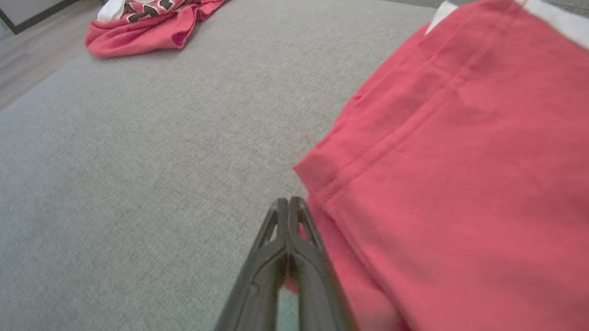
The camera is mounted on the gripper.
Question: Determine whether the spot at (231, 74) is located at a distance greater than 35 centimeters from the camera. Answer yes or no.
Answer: no

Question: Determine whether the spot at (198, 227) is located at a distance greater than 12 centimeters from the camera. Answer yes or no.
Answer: yes

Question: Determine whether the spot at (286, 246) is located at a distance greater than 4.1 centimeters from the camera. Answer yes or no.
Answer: yes

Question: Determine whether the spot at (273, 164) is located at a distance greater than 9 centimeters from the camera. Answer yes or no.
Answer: yes

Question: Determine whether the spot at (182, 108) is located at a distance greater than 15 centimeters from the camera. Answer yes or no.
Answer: yes

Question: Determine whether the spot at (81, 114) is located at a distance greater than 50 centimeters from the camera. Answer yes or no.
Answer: no

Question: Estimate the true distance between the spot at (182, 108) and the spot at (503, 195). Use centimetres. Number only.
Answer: 21.5

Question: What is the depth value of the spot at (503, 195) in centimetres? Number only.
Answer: 9.6

